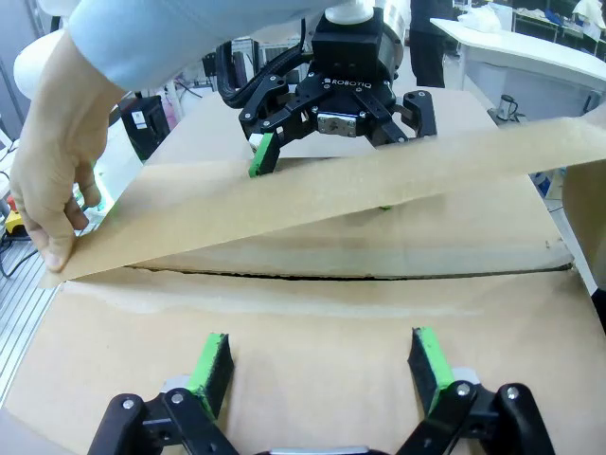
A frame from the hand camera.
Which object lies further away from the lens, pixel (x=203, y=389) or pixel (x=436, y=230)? Depth comparison of pixel (x=203, y=389) and pixel (x=436, y=230): the farther is pixel (x=436, y=230).
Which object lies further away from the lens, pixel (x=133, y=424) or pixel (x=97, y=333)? Depth comparison of pixel (x=133, y=424) and pixel (x=97, y=333): the farther is pixel (x=97, y=333).
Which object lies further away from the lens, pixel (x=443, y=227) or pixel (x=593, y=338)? Depth comparison of pixel (x=443, y=227) and pixel (x=593, y=338): the farther is pixel (x=443, y=227).
